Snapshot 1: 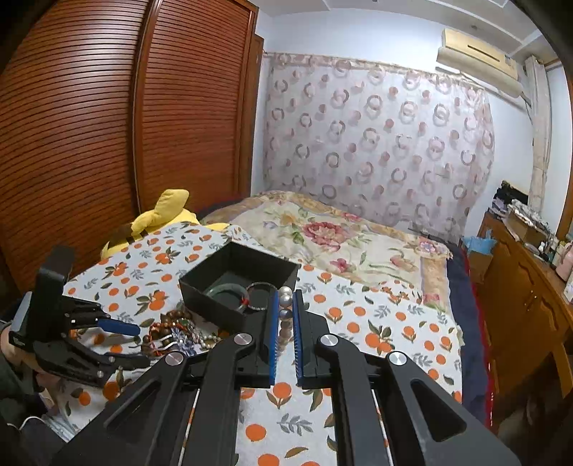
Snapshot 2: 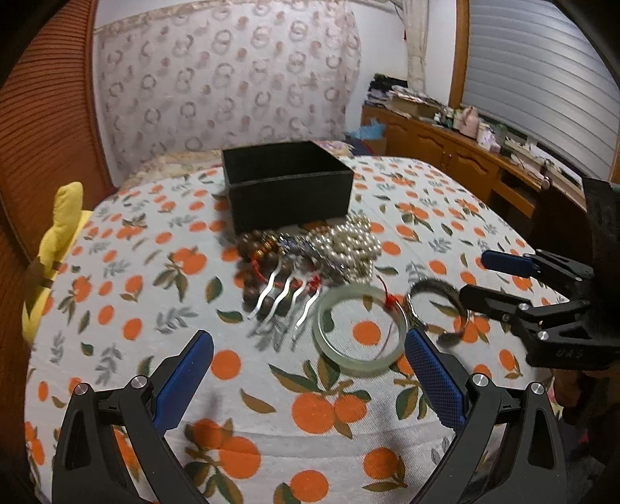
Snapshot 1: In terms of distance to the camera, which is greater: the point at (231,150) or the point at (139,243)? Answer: point at (231,150)
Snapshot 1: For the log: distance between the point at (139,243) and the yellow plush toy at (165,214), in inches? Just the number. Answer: 9.7
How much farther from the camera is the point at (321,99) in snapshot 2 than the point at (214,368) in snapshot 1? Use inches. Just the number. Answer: 67.6
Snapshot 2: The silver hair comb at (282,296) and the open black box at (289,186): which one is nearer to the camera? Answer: silver hair comb
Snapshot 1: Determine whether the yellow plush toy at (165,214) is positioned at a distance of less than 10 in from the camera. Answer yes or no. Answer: no
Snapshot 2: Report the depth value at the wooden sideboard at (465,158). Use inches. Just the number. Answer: 44.5
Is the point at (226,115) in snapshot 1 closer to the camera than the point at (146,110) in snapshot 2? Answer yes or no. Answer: yes
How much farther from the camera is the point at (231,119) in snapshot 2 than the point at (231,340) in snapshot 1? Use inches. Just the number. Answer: 63.6
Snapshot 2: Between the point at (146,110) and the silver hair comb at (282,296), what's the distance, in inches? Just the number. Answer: 86.4
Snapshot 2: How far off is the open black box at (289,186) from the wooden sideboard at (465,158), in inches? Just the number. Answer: 57.3
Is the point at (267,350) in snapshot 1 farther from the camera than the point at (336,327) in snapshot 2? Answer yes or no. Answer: no
